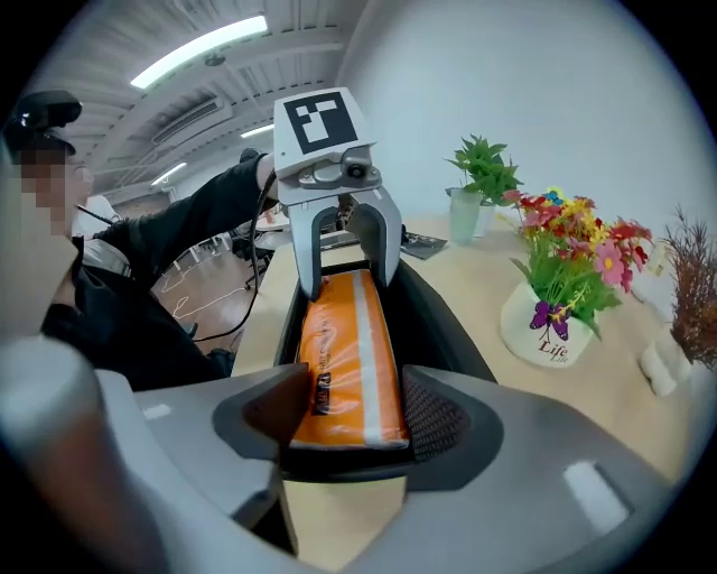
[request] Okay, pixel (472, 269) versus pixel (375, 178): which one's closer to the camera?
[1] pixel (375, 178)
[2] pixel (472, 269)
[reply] 1
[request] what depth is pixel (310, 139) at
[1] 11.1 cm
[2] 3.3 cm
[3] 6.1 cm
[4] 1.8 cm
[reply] 1
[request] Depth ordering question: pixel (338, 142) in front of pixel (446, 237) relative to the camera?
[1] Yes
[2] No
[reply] 1
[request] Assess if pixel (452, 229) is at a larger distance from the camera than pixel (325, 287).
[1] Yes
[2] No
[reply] 1
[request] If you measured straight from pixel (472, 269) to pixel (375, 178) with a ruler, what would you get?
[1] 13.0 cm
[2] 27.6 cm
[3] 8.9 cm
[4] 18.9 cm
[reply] 2
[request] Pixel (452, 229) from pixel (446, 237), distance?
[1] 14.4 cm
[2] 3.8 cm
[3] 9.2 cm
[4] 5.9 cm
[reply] 2
